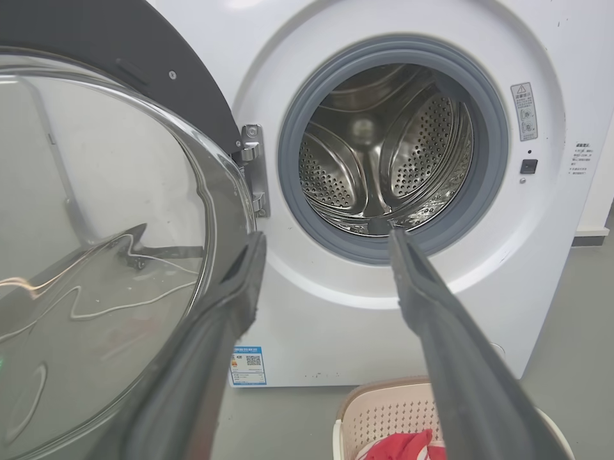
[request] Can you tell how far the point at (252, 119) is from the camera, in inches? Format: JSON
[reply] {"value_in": 17.4}
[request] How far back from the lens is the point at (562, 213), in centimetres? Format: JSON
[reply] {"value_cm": 45.2}
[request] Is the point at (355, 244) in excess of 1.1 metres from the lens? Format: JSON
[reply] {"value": false}
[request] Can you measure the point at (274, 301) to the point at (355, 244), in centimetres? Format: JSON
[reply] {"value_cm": 17.3}
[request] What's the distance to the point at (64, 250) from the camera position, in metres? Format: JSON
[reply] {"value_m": 0.265}
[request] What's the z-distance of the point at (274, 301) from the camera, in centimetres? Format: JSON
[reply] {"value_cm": 55.8}
